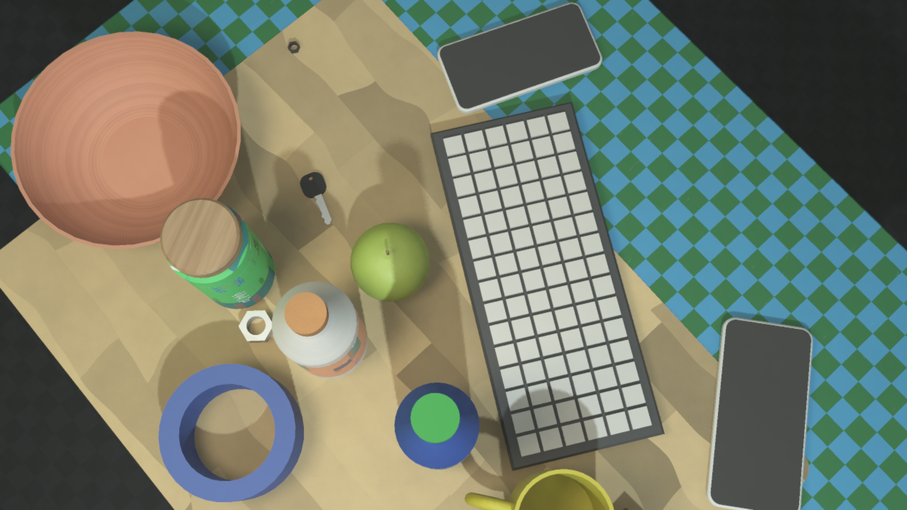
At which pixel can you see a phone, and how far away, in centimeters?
(759, 416), 81.9 centimeters

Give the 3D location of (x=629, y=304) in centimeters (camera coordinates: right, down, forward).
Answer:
(15.3, 4.3, 84.8)

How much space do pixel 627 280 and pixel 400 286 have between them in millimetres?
202

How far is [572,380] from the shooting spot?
0.819 m

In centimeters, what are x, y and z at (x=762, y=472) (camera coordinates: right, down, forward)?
(25.5, 18.0, 80.9)

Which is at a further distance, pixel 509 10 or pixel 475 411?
pixel 509 10

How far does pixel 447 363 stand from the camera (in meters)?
0.836

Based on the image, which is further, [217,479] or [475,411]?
[217,479]

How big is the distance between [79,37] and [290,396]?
1.212 m

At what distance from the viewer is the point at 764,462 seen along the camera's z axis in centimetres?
81.1

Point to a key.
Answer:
(316, 192)

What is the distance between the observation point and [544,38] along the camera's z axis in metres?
0.893

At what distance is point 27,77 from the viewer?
1750 millimetres

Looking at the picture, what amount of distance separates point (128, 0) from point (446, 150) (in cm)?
115.6

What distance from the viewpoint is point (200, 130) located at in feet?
2.864

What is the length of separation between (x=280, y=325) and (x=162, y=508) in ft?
3.278

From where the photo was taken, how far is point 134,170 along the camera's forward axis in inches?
34.18

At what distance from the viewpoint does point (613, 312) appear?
82.9 cm

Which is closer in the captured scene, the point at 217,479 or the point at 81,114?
the point at 217,479
